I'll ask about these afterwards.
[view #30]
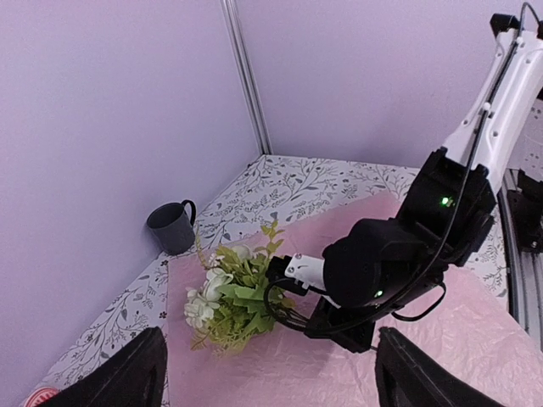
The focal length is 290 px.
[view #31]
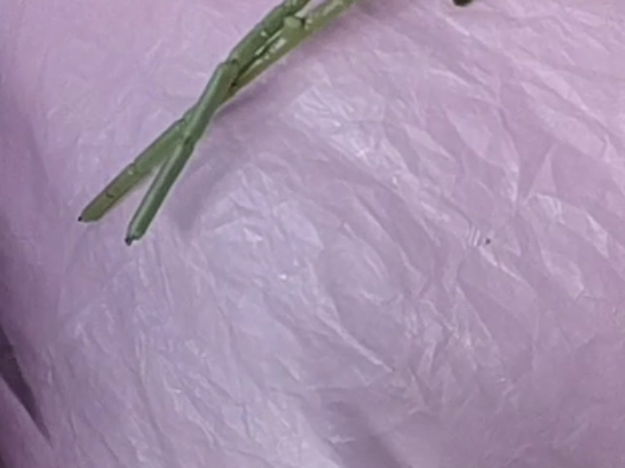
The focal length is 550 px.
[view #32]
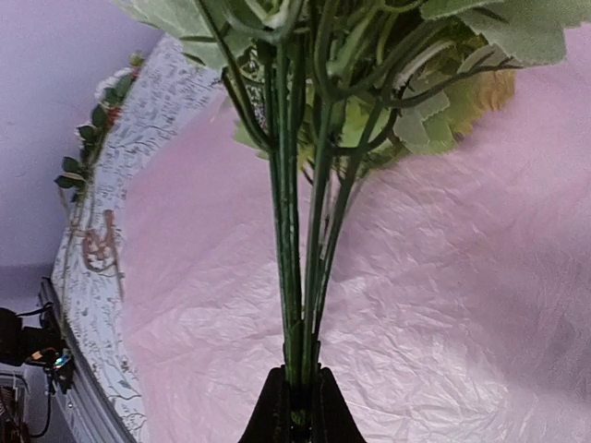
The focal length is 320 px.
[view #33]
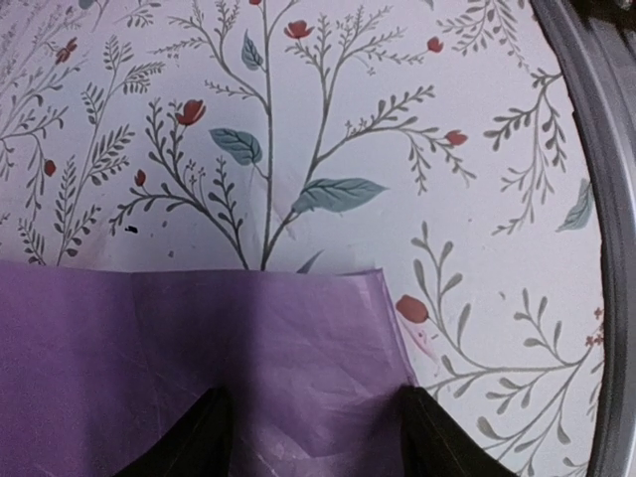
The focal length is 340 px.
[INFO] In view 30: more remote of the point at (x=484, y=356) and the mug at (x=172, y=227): mug at (x=172, y=227)
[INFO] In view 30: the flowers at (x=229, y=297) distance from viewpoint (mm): 353
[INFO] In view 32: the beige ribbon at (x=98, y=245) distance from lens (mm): 415
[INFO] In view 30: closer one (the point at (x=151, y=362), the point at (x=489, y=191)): point at (x=151, y=362)
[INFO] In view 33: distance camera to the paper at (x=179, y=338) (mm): 103
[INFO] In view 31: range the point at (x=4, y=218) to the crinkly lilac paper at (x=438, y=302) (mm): 164
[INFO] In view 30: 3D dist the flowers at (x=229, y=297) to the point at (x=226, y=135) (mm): 564
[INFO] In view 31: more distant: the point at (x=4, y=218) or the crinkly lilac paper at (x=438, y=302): point at (x=4, y=218)
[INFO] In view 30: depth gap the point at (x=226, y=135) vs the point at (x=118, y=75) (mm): 313
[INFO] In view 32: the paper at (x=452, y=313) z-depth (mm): 161
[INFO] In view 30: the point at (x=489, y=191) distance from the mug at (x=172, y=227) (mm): 548
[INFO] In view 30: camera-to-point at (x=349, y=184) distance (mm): 705
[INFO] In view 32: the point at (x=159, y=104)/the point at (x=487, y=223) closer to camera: point at (x=487, y=223)
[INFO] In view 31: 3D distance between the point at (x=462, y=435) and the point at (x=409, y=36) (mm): 94
